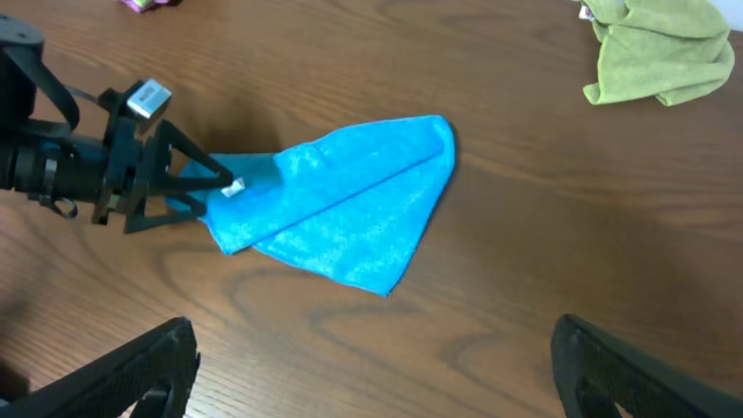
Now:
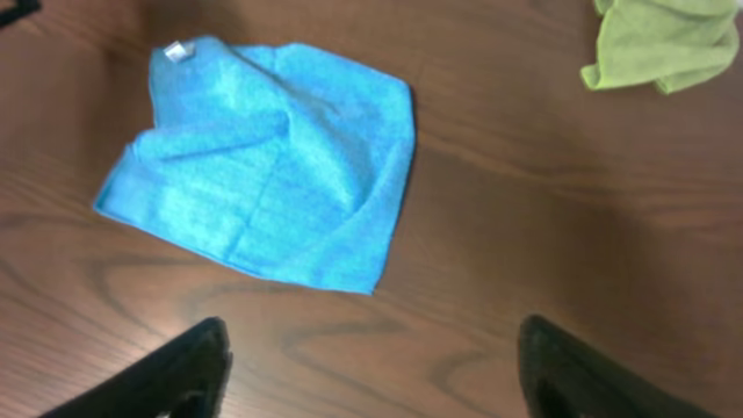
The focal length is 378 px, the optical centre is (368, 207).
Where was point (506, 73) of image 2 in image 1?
[513, 93]
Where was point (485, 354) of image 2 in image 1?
[495, 337]
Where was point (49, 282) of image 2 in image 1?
[121, 263]
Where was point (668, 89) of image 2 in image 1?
[668, 103]
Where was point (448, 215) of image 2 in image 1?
[460, 212]
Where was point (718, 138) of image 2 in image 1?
[723, 145]
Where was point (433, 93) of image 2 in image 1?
[446, 111]
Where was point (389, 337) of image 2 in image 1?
[404, 317]
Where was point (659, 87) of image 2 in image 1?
[660, 101]
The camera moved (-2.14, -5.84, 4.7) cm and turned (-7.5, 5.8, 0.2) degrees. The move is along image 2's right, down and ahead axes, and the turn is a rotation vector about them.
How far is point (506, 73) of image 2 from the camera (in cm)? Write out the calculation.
Match in image 1: (513, 93)
Lens distortion: small
Corrected for the turn = (513, 93) rotated by (7.5, -5.8, -0.2) degrees = (476, 41)
Shift in y = 41 - 73 = -32 px
Pixels from centre = 41 - 207 = -166 px
Depth = (focal length · move down - pixels from centre · move ahead) / shift = (378 · (-5.84) - (-166) · 4.7) / (-32) = (-2207.52 - (-780.2)) / (-32) = -1427.32 / (-32) = 44.6 cm
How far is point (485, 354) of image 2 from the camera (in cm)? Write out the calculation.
Match in image 1: (495, 337)
Lens distortion: small
Corrected for the turn = (495, 337) rotated by (7.5, -5.8, -0.2) degrees = (450, 281)
Shift in y = 281 - 354 = -73 px
Pixels from centre = 281 - 207 = 74 px
Depth = (focal length · move down - pixels from centre · move ahead) / shift = (378 · (-5.84) - 74 · 4.7) / (-73) = (-2207.52 - 347.8) / (-73) = -2555.32 / (-73) = 35.0 cm
